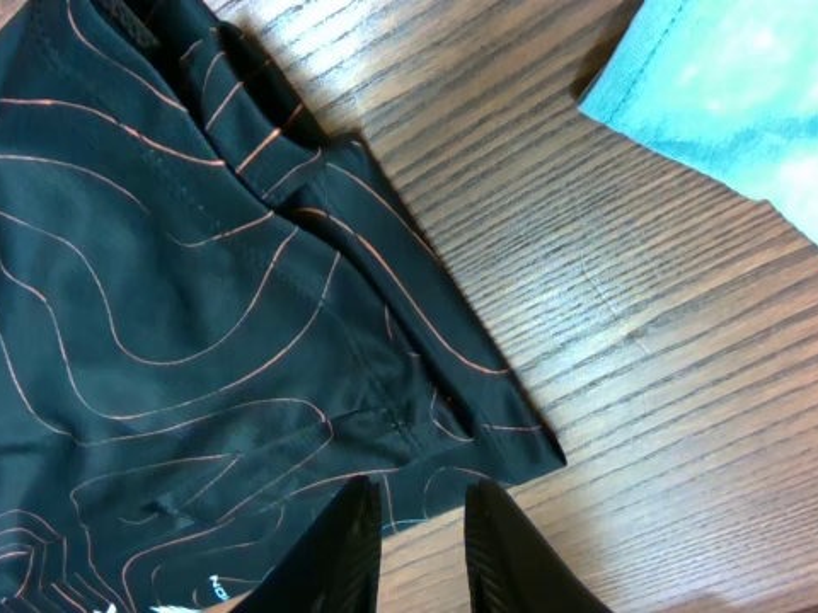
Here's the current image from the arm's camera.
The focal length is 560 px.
<question>Is the gripper's aim off the black garment near x=184, y=343 by no more than 3 cm?</question>
<answer>Nope</answer>
<question>Is the gripper's aim off the light-blue garment near x=798, y=96 by no more than 5 cm?</question>
<answer>Nope</answer>
<question>what's the forward distance to the light-blue garment near x=798, y=96 from the fingertips along the gripper's axis</question>
<answer>Looks like 7.7 cm.</answer>
<question>So how far away from us is the black garment near x=184, y=343 in this picture?</question>
<answer>17.8 cm from the camera.</answer>
